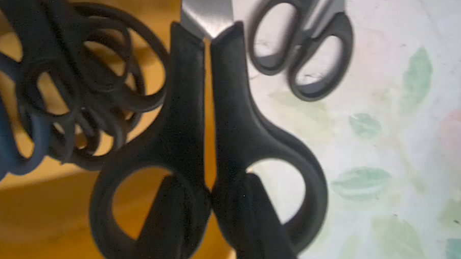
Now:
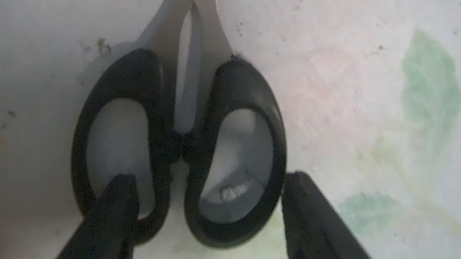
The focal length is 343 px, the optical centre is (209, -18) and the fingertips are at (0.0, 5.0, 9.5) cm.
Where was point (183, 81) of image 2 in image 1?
[318, 10]
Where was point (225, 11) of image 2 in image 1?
out of view
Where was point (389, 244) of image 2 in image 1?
[369, 149]
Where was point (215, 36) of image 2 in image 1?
out of view
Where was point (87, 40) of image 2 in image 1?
out of view
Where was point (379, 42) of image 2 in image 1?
[404, 42]
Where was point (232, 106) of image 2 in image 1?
[334, 33]
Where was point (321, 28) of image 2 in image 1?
[382, 22]
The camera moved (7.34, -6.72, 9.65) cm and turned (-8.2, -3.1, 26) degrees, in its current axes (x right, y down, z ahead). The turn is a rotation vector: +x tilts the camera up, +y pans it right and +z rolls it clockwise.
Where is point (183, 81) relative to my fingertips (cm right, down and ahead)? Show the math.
Match in image 1: (318, 10)
Lens distortion: small
Without the rotation = (318, 10) rotated by (8.2, 3.1, -26) degrees = (329, -94)
Disparity in y = -94 - 81 = -175 px
Pixels from centre = -94 - (-18) = -76 px
Depth = (focal length * move down - pixels from centre * move ahead) / disparity = (343 * (-6.72) - (-76) * 9.65) / (-175) = (-2304.96 - (-733.4)) / (-175) = -1571.56 / (-175) = 9.0 cm
Right of the camera ~ -0.7 cm
Down from the camera ~ 2.4 cm
From the fingertips = (right, down, depth) - fingertips = (-0.7, 2.4, 9.0) - (0.0, 5.0, 9.5) = (-0.7, -2.6, -0.5) cm
Would the fingertips close on that exact spot? no
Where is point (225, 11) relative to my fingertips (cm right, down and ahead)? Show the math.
Match in image 1: out of view, so can't triangulate
Depth by eye ~ 9.5 cm
Right of the camera = (x - centre x) * depth / focal length = (225 - 209) * 9.5 / 343 = 0.4 cm
Down from the camera = (y - centre y) * depth / focal length = (11 - (-18)) * 9.5 / 343 = 0.8 cm
From the fingertips = (right, down, depth) - fingertips = (0.4, 0.8, 9.5) - (0.0, 5.0, 9.5) = (0.4, -4.2, 0.0) cm
Would the fingertips close on that exact spot? no
